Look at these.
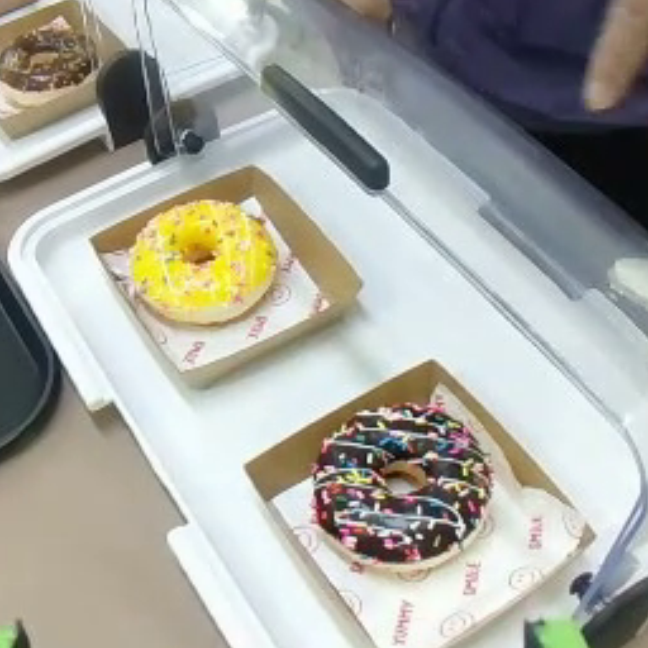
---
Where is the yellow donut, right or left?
Left

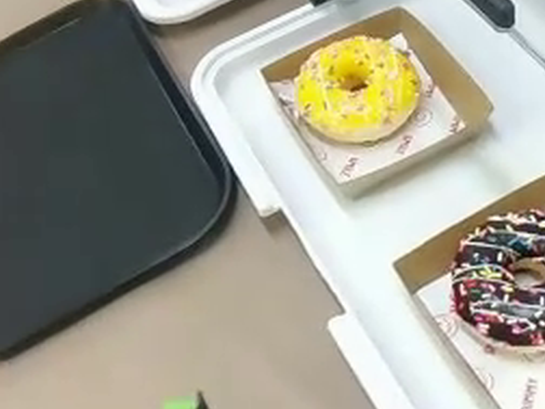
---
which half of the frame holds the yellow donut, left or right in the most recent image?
Right

